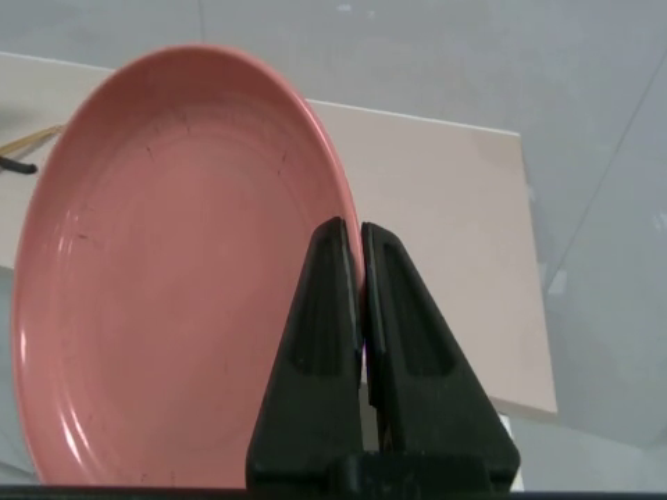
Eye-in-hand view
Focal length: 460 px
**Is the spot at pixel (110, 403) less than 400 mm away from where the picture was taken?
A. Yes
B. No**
A.

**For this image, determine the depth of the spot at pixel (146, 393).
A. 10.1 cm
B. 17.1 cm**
B.

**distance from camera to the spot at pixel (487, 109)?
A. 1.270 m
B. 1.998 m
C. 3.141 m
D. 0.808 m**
D.

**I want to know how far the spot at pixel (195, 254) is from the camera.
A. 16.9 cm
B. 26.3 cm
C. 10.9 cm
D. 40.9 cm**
A.

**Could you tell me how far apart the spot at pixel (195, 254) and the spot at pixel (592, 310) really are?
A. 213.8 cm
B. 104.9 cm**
B.

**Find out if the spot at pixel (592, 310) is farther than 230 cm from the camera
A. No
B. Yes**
A.

